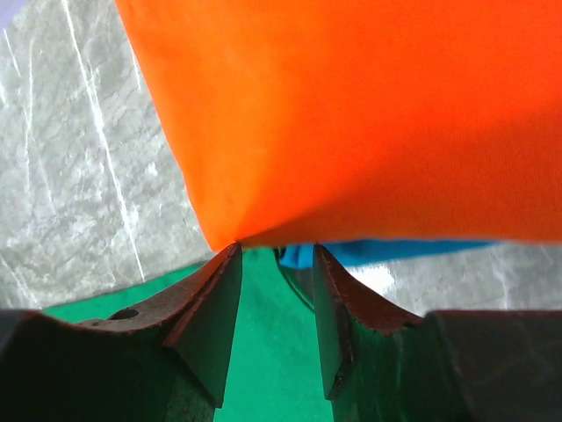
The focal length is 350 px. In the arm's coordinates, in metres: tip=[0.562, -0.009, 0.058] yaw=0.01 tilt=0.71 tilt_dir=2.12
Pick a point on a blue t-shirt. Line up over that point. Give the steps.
Blue t-shirt: at (385, 252)
Spot straight below the gripper: (275, 252)
Gap right in the picture ≈ 0.044 m
Gap up in the picture ≈ 0.001 m
Picture right, in the arm's axes = (cos(yaw), sin(yaw)) = (cos(0.01), sin(0.01)) = (1.000, 0.010)
Picture up, in the arm's axes = (-sin(yaw), cos(yaw)) = (-0.010, 1.000)
Move = gap right * picture right + gap up * picture up = 0.044 * (1.000, 0.010) + 0.001 * (-0.010, 1.000) = (0.044, 0.001) m
New position = tip + move = (0.562, -0.009) + (0.044, 0.001) = (0.606, -0.008) m
Length of the move = sqrt(0.044^2 + 0.001^2) = 0.044 m
Already lined up (within 0.02 m)? 0.044 >= 0.02, so no
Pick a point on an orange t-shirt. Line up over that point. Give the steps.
Orange t-shirt: at (350, 115)
Spot straight below the gripper: (275, 252)
Gap right in the picture ≈ 0.033 m
Gap up in the picture ≈ 0.058 m
Picture right, in the arm's axes = (cos(yaw), sin(yaw)) = (cos(0.01), sin(0.01)) = (1.000, 0.010)
Picture up, in the arm's axes = (-sin(yaw), cos(yaw)) = (-0.010, 1.000)
Move = gap right * picture right + gap up * picture up = 0.033 * (1.000, 0.010) + 0.058 * (-0.010, 1.000) = (0.032, 0.058) m
New position = tip + move = (0.562, -0.009) + (0.032, 0.058) = (0.594, 0.049) m
Length of the move = sqrt(0.032^2 + 0.058^2) = 0.066 m
Already lined up (within 0.02 m)? 0.066 >= 0.02, so no
